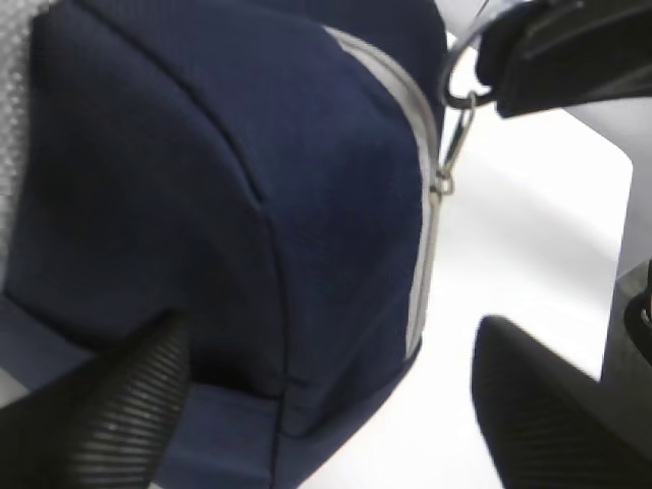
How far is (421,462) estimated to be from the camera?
0.308 metres

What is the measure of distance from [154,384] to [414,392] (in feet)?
0.863

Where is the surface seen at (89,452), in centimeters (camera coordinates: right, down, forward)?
(-3.4, 3.2, 7.3)

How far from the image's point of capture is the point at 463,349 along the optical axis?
36.3 centimetres

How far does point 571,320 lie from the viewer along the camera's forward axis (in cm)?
41.3

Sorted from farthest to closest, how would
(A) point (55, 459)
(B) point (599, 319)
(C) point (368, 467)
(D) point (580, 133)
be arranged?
(D) point (580, 133) → (B) point (599, 319) → (C) point (368, 467) → (A) point (55, 459)

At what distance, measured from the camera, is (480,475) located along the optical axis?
315 mm

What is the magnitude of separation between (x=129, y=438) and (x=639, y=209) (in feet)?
2.414

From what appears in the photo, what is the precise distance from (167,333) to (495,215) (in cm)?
40.6

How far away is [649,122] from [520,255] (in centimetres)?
30.2

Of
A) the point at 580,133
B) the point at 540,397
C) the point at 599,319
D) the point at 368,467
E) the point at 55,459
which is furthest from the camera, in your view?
the point at 580,133

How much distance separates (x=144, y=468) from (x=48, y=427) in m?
0.034

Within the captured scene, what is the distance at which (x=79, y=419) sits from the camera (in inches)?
2.79

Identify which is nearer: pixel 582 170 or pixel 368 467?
pixel 368 467

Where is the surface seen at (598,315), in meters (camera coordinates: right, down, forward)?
(0.229, 0.074, 0.426)

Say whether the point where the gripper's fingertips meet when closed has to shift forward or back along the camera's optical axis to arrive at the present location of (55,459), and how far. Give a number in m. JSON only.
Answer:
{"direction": "back", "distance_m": 0.058}

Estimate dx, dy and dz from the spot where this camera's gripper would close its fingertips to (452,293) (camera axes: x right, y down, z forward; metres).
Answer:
(0.096, 0.020, 0.270)

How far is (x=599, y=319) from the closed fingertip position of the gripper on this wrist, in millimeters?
381

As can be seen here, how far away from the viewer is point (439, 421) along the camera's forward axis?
32.7 cm

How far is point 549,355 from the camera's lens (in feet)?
0.320

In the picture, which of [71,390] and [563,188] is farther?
[563,188]

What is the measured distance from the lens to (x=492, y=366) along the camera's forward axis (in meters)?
0.108

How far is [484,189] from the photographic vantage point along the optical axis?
0.478 metres

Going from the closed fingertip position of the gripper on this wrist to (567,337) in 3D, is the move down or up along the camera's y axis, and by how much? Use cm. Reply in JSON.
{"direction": "down", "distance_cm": 5.6}

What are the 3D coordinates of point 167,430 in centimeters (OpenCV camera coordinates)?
(-3.4, 4.3, 10.8)

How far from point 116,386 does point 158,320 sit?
25mm

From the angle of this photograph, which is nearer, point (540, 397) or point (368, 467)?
point (540, 397)
